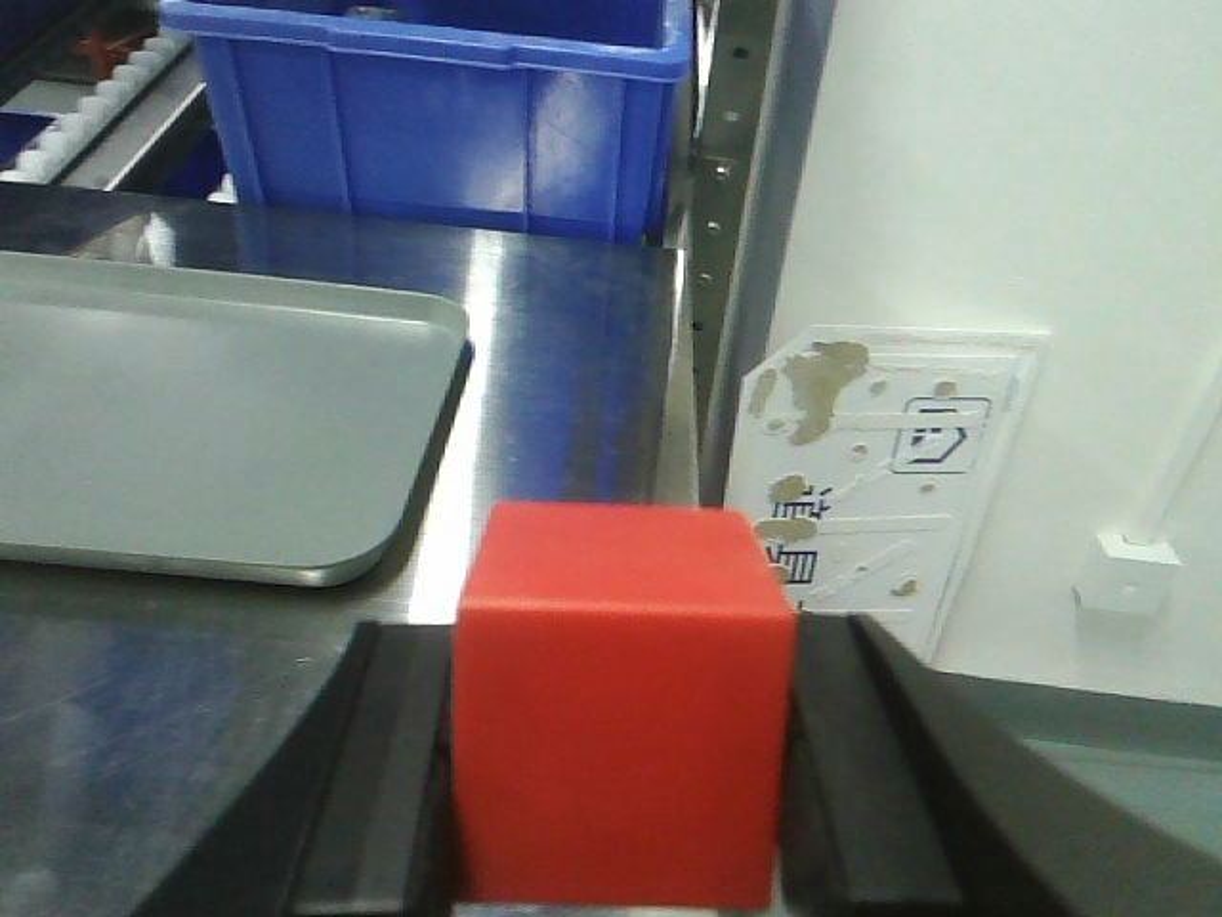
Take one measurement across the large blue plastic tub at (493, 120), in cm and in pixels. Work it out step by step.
Real size ≈ 31.1 cm
Edge pixels: (216, 120), (671, 120)
Size in pixels = 671 - 216 = 455 px
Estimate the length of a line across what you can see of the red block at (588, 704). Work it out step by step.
Real size ≈ 3.3 cm
Edge pixels: (455, 700), (785, 710)
Size in pixels = √((785 - 455)² + (710 - 700)²) = 330 px
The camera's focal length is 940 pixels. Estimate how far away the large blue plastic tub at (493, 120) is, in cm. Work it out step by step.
Depth = focal length × real size / size in pixels = 940 × 31.1 / 455 = 64.3 cm
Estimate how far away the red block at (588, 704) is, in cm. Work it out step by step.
Depth = focal length × real size / size in pixels = 940 × 3.3 / 330 = 9.4 cm
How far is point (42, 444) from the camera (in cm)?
43.4
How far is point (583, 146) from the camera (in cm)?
64.5
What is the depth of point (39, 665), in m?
0.34
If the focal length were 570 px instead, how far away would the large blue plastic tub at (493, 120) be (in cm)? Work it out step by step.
Depth = focal length × real size / size in pixels = 570 × 31.1 / 455 = 39.0 cm
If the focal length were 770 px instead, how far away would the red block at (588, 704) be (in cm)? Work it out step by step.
Depth = focal length × real size / size in pixels = 770 × 3.3 / 330 = 7.7 cm
